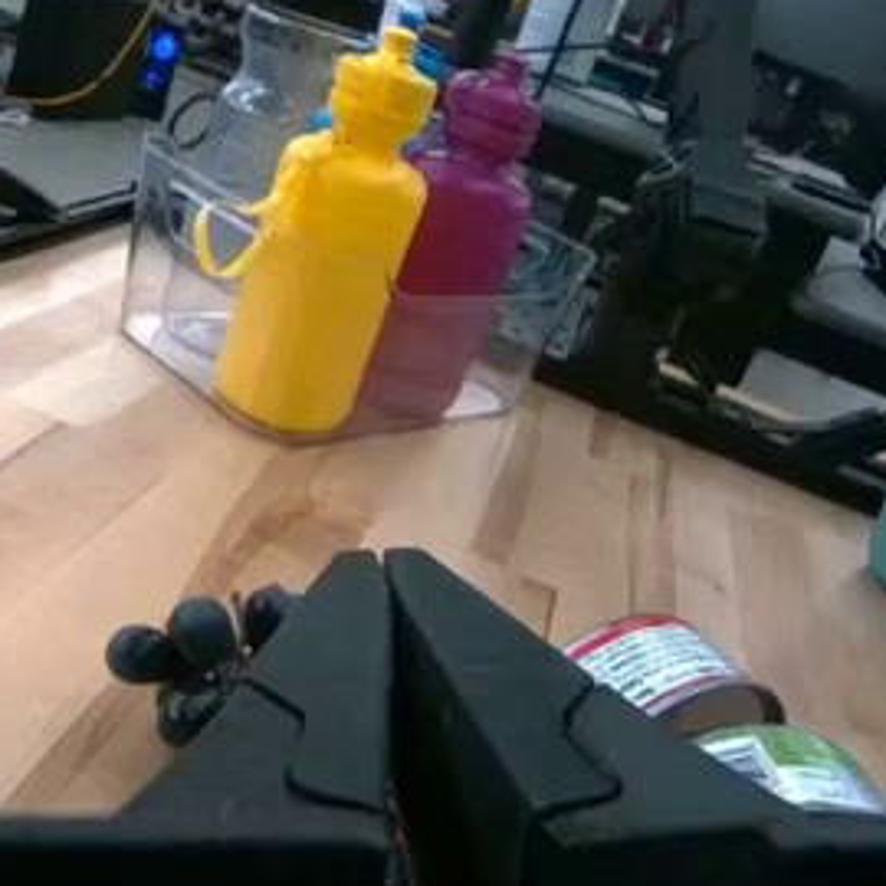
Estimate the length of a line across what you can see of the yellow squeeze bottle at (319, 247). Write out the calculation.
Actual span ~ 19.4 cm
Opposite edges: (258, 420), (397, 31)
Span in pixels = sqrt((397 - 258)**2 + (420 - 31)**2) = 413 px
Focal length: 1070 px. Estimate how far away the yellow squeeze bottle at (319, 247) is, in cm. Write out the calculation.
Depth = focal length * actual span / span in pixels = 1070 * 19.4 / 413 = 50.3 cm
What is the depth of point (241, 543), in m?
0.424
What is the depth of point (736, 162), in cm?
66.9
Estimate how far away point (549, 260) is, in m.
0.627
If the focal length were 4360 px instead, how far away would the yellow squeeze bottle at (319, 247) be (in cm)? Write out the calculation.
Depth = focal length * actual span / span in pixels = 4360 * 19.4 / 413 = 204.8 cm
